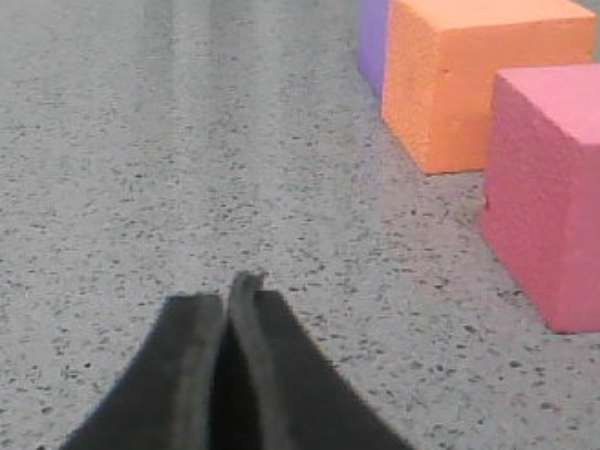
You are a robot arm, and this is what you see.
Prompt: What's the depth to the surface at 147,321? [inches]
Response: The surface at 147,321 sits about 10.5 in away.

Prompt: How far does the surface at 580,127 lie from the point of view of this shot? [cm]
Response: The surface at 580,127 sits about 24.6 cm away.

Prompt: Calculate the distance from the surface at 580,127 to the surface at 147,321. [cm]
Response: About 13.4 cm apart.

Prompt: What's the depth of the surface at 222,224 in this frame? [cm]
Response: Maybe 32.0 cm.

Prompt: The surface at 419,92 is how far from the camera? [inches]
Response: About 14.0 in.

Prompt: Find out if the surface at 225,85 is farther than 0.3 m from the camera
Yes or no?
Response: yes

